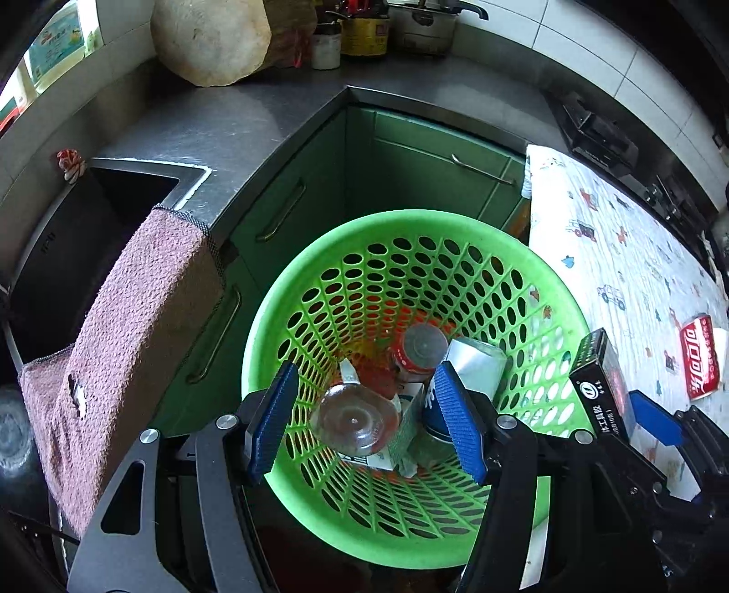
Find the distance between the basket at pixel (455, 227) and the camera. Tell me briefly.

The camera sees the basket at pixel (455, 227) at a depth of 22.6 centimetres.

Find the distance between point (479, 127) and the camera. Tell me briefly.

The camera sees point (479, 127) at a depth of 39.1 centimetres.

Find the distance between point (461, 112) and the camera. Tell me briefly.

The camera sees point (461, 112) at a depth of 38.2 centimetres.

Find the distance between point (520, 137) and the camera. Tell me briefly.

The camera sees point (520, 137) at a depth of 37.2 centimetres.

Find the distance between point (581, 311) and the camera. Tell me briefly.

The camera sees point (581, 311) at a depth of 19.1 centimetres.

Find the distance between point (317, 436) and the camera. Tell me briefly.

The camera sees point (317, 436) at a depth of 20.1 centimetres.

